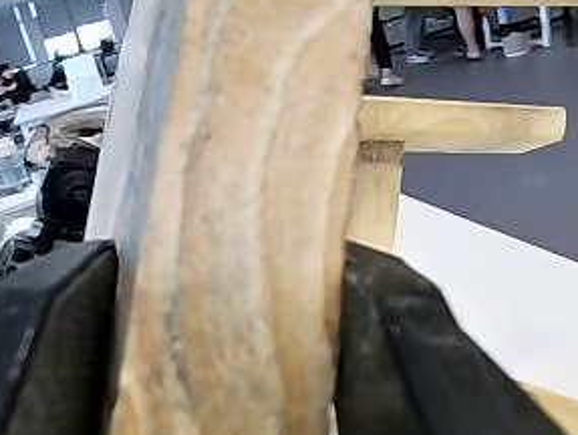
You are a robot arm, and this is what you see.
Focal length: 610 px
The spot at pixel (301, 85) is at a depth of 78 millimeters.
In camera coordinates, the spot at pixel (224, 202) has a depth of 74 millimeters.
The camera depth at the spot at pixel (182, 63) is 76 millimeters.
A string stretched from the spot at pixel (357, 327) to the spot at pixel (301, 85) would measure 31 millimeters.
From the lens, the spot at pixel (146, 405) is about 71 millimeters away.
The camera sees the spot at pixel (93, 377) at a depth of 76 millimeters.
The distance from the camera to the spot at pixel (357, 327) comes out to 75 millimeters.
